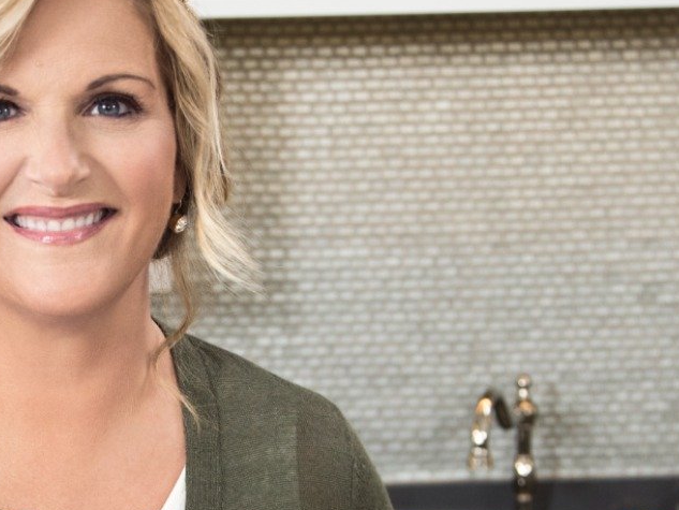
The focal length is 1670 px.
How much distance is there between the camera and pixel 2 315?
1248mm

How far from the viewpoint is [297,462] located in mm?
1325

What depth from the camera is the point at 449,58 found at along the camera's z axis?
8.26 feet

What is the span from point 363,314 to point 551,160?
0.37 m

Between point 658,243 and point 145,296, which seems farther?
point 658,243

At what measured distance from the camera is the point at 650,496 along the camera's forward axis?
8.48 feet

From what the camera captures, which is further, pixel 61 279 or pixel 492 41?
pixel 492 41

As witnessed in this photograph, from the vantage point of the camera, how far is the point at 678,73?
2.54 metres

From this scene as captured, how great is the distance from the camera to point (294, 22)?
249 centimetres

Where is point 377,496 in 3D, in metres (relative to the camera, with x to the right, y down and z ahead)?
(0.03, 0.20, 1.38)

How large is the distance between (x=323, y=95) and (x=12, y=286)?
4.42 ft

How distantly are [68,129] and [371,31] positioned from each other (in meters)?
1.35

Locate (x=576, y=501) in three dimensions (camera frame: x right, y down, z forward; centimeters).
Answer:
(37, 38, 258)

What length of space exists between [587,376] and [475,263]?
0.25m

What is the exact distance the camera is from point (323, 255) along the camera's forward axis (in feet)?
8.32

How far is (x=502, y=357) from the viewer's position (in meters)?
2.57

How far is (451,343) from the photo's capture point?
8.40 ft

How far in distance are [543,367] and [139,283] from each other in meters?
1.37

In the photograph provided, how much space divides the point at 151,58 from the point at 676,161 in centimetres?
147

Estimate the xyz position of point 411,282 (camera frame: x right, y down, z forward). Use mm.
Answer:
(109, 43, 2552)
